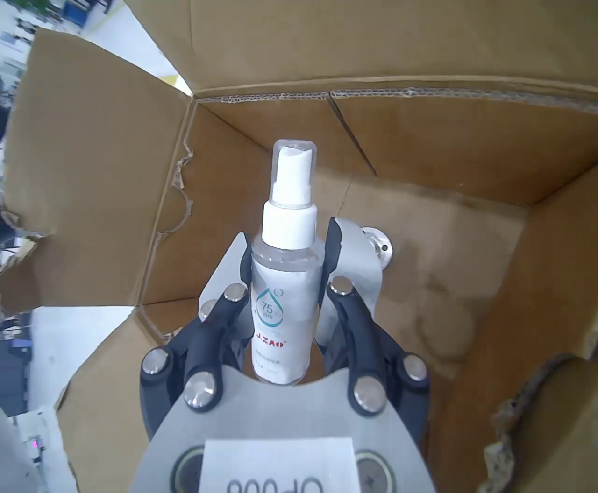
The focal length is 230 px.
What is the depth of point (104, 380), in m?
0.192
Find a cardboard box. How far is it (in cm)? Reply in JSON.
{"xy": [453, 132], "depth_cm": 12.0}
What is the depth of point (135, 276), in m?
0.231
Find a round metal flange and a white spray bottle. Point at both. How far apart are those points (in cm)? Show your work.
Round metal flange: pixel (380, 242), depth ~ 24.5 cm
White spray bottle: pixel (287, 254), depth ~ 10.5 cm
Gap in the image plane ~ 10.2 cm
Depth gap = 24.5 - 10.5 = 14.0 cm
Distance = sqrt(gap in the image plane**2 + depth gap**2) = sqrt(10.2**2 + 14.0**2) = 17.3 cm
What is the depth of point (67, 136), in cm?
16.6
